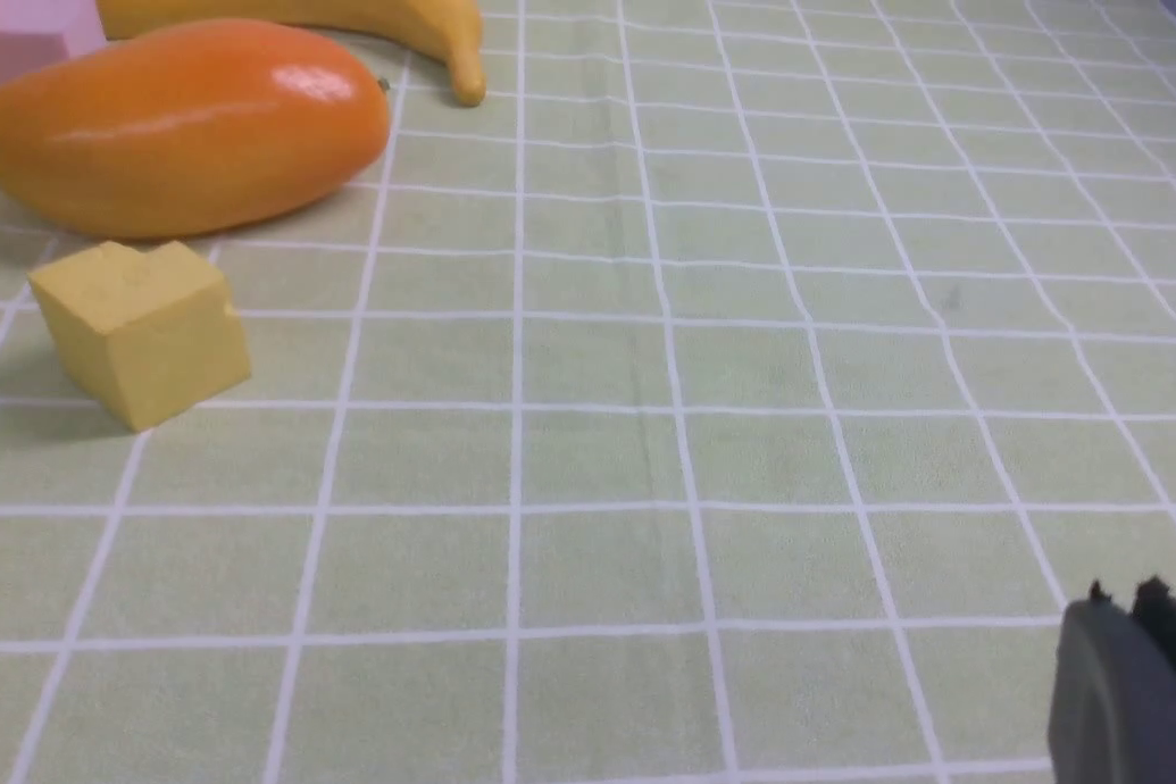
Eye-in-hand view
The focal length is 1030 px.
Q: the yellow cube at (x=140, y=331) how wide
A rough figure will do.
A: The physical width of the yellow cube at (x=140, y=331) comes out to 5 centimeters.
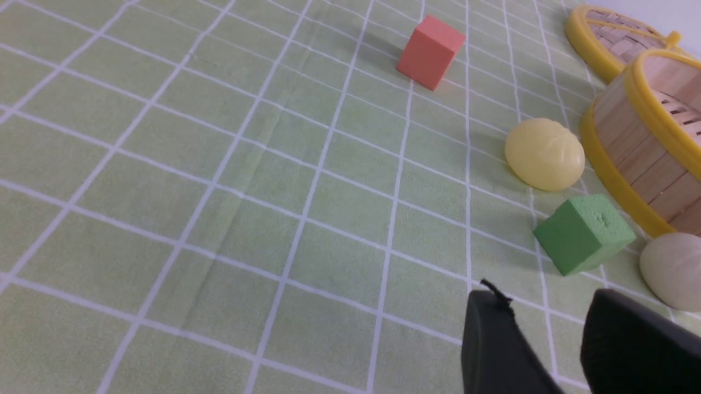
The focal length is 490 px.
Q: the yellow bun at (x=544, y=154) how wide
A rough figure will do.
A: The physical width of the yellow bun at (x=544, y=154) comes out to 6 centimeters.
